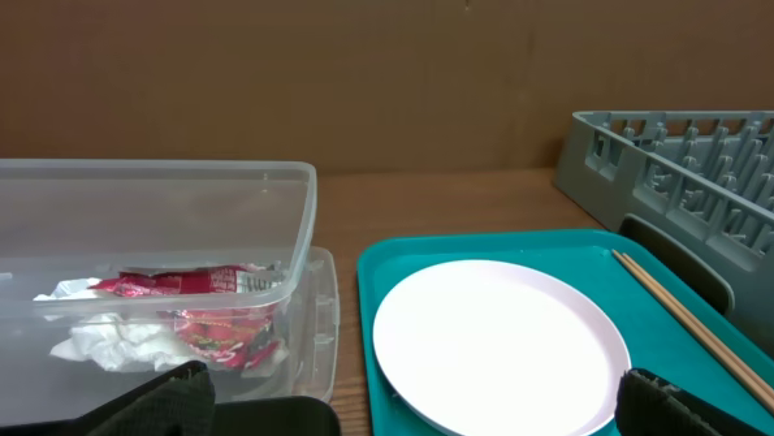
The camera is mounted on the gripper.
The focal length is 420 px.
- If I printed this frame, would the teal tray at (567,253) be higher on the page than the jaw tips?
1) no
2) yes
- 2)
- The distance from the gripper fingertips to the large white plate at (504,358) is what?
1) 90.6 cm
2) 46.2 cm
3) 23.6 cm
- 3)
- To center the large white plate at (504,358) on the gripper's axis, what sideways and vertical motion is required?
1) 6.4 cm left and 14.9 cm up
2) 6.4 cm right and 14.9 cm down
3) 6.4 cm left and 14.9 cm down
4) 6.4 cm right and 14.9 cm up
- 2)
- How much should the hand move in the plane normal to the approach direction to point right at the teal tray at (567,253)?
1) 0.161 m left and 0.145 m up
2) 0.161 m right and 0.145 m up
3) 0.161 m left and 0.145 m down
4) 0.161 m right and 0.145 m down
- 4)
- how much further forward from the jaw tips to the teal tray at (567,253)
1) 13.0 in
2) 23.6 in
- 1)
